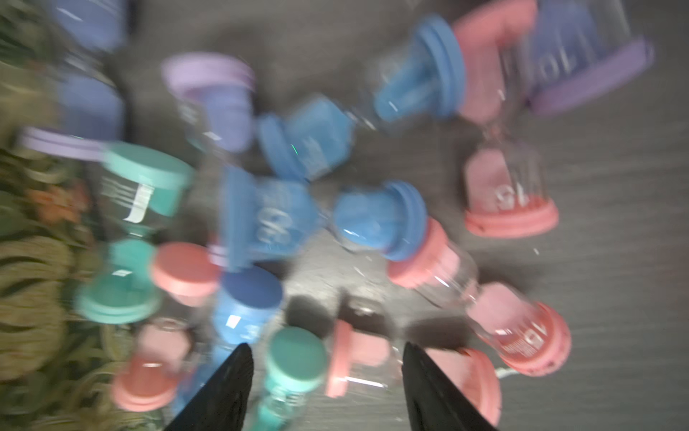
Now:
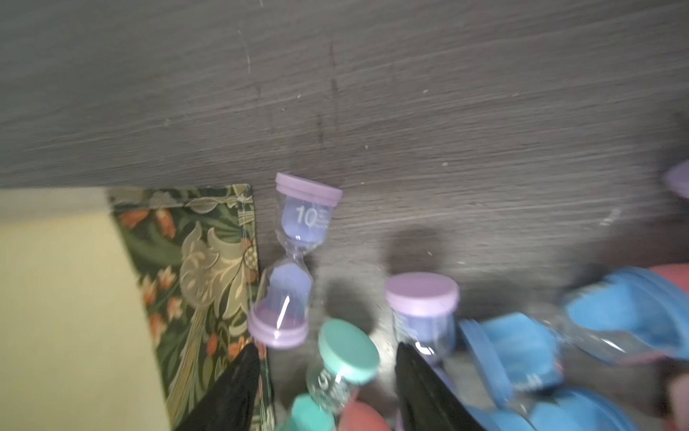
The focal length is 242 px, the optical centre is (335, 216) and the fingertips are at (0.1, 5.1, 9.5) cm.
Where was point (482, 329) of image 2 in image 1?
[279, 119]
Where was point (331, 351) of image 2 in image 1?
[114, 154]
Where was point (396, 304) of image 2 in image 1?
[171, 71]
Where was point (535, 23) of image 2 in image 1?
out of view
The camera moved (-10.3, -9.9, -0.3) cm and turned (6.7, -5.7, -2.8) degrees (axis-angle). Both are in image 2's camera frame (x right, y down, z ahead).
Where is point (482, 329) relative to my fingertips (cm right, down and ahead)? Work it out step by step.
In image 1: (279, 119)
Lens distortion: small
Corrected for the turn = (279, 119) rotated by (-6.7, 5.7, 2.8) degrees = (309, 150)
Disparity in y = 150 - 329 = -179 px
Pixels from centre = 150 - 216 = -66 px
Depth = (focal length · move down - pixels from centre · move ahead) / disparity = (242 · (-9.9) - (-66) · (-0.3)) / (-179) = (-2395.8 - 19.8) / (-179) = -2415.6 / (-179) = 13.5 cm
Right of the camera ≈ 8.2 cm
Down from the camera ≈ 5.9 cm
From the fingertips = (right, down, depth) - fingertips = (8.2, 5.9, 13.5) - (0.1, 5.1, 9.5) = (8.1, 0.8, 4.0) cm
Between the fingers? no
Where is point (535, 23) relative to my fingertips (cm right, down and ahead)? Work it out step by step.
In image 1: out of view, so can't triangulate
Estimated depth ≈ 14.3 cm
Right of the camera ≈ 11.9 cm
Down from the camera ≈ -10.7 cm
From the fingertips = (right, down, depth) - fingertips = (11.9, -10.7, 14.3) - (0.1, 5.1, 9.5) = (11.8, -15.8, 4.8) cm
Between the fingers? no
